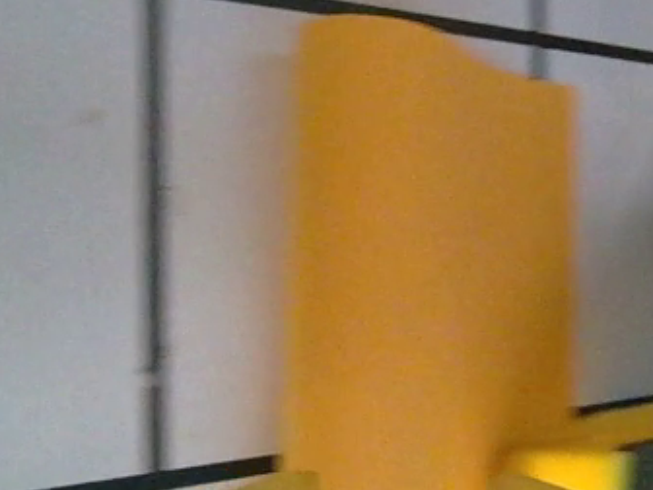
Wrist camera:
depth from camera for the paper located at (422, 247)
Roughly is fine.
7 inches.

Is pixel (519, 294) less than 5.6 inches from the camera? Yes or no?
No.

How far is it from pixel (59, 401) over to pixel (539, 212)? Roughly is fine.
5 inches.

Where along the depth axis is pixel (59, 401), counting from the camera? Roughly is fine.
6 inches.

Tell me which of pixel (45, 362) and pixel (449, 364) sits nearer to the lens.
Pixel (45, 362).

